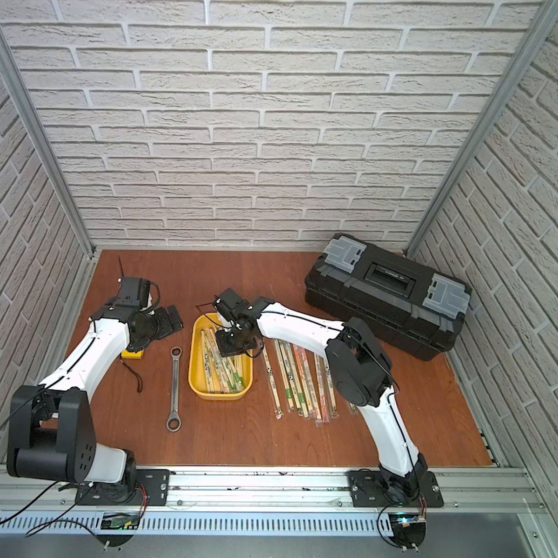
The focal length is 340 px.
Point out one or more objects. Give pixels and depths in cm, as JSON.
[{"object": "black plastic toolbox", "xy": [421, 310], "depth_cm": 86.0}]
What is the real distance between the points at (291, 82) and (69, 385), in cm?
82.4
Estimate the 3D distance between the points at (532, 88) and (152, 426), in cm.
119.8
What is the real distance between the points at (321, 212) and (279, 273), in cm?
25.2
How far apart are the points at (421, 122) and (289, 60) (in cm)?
40.8
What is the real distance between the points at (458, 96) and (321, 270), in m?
0.55
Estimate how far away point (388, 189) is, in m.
1.09
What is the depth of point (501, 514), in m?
0.77
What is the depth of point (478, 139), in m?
0.91
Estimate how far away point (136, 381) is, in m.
0.92
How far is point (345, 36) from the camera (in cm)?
75.9
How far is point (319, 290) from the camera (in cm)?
98.3
